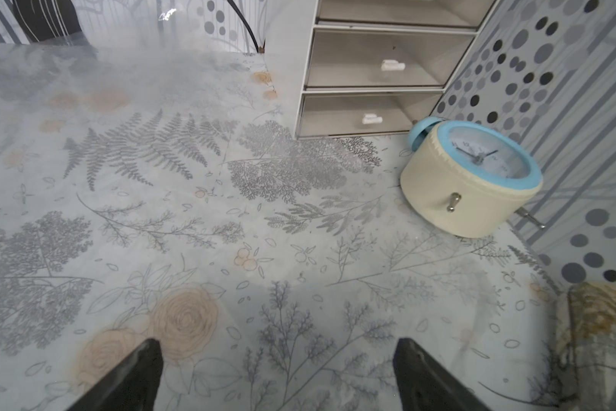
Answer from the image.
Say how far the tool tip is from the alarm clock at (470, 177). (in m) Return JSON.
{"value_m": 0.171}
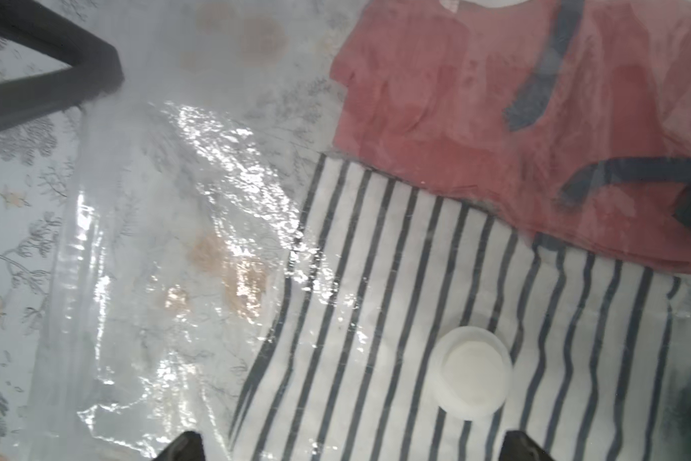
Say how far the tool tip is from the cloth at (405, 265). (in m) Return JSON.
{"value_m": 0.157}
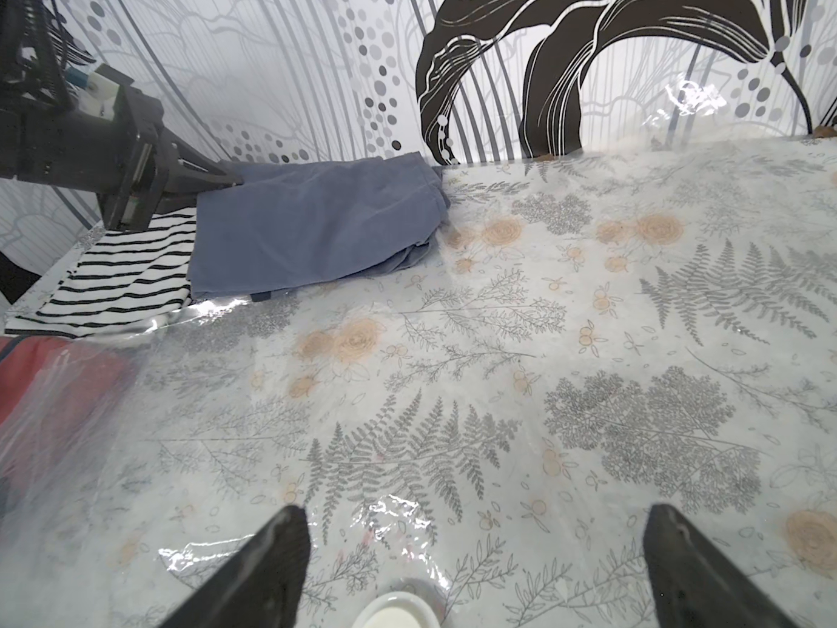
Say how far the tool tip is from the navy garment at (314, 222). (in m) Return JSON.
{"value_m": 0.382}
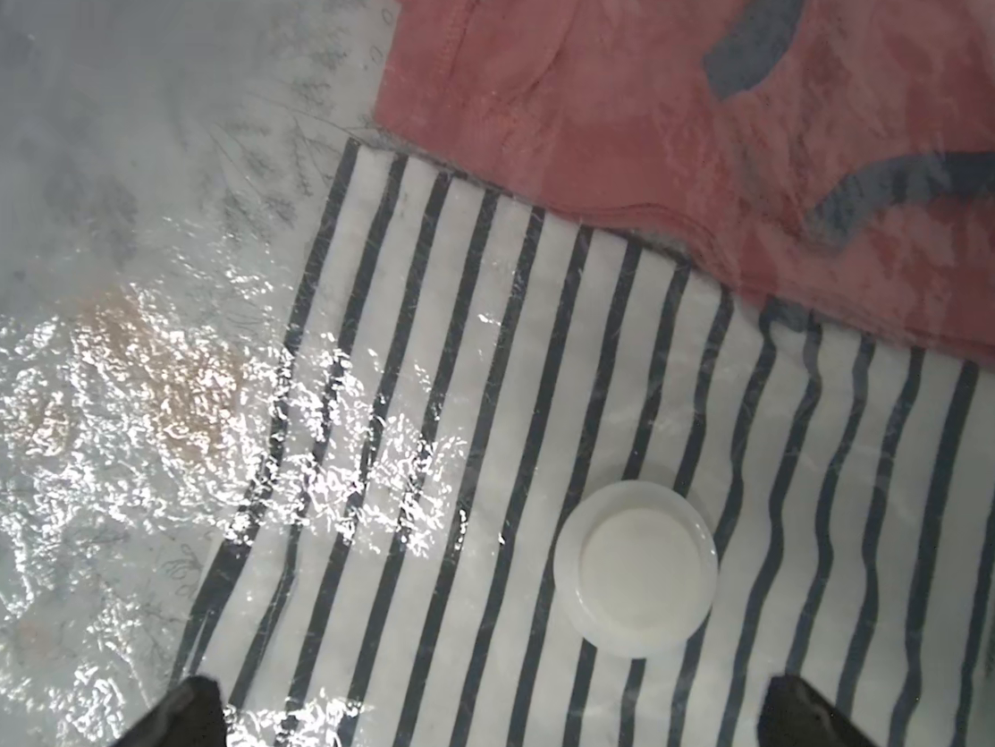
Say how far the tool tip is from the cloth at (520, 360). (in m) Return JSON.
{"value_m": 0.134}
